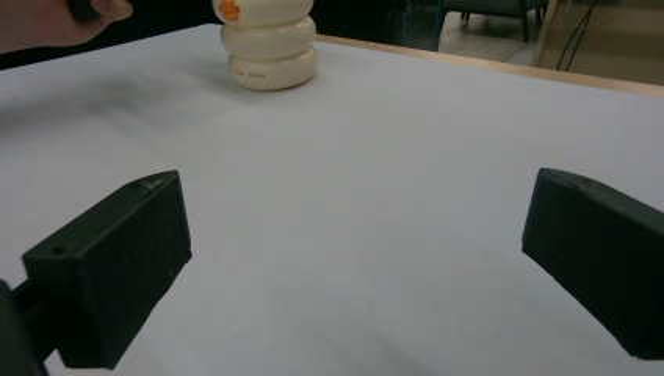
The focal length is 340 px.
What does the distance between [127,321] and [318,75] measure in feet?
1.24

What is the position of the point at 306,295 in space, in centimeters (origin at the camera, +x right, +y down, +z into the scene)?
(-1.2, 5.1, 16.2)

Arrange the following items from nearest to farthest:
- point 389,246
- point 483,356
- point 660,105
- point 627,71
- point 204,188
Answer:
point 483,356
point 389,246
point 204,188
point 660,105
point 627,71

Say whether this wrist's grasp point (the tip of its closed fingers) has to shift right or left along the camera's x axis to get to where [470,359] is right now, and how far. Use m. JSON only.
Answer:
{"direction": "right", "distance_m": 0.046}

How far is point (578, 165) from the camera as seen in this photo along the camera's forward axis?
232 mm

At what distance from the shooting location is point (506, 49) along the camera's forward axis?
2846mm

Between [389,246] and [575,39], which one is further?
[575,39]

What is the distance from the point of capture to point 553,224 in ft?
0.27

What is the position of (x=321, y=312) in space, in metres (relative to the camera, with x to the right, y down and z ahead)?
(-0.004, 0.057, 0.154)

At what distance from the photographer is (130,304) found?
6.6 cm

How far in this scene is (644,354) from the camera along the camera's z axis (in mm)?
64

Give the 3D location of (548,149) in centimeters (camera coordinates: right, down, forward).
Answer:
(16.1, -2.8, 25.0)

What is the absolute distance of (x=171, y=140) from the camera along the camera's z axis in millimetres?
294

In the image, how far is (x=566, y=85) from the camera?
34.5cm

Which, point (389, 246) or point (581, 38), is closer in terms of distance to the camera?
point (389, 246)

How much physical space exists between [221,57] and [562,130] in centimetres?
43.2

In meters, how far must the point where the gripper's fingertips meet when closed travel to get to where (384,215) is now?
0.10

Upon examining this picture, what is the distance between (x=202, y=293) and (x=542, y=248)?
0.15 metres

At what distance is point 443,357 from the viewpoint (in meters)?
0.14

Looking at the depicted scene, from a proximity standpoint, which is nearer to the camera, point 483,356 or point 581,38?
point 483,356

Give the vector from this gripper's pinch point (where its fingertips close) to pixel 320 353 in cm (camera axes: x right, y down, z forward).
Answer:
(-1.3, 6.2, 2.7)

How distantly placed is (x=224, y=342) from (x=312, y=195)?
0.344 feet

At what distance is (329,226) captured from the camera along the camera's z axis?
0.20 metres

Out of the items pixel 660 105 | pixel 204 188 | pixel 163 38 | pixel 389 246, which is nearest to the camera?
pixel 389 246

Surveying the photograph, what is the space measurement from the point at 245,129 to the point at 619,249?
28.0 cm

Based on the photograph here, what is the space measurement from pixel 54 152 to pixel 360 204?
26.9 centimetres

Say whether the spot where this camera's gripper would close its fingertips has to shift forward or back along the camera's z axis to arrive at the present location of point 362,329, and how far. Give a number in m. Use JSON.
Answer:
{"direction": "forward", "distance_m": 0.034}
